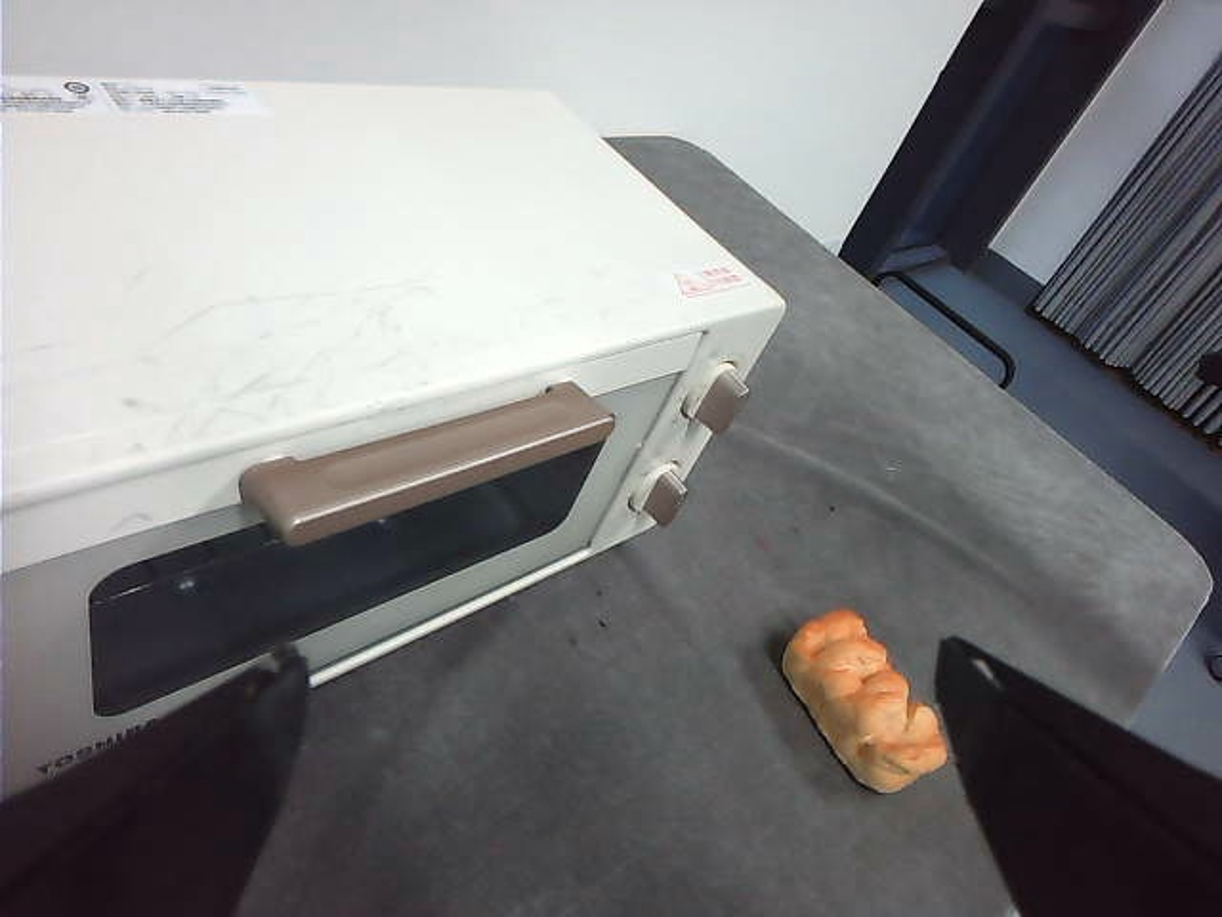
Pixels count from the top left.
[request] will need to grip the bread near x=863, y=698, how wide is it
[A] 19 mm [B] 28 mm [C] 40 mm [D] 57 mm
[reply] [D] 57 mm
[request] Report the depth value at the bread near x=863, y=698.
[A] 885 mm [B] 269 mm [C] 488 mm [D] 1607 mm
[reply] [C] 488 mm
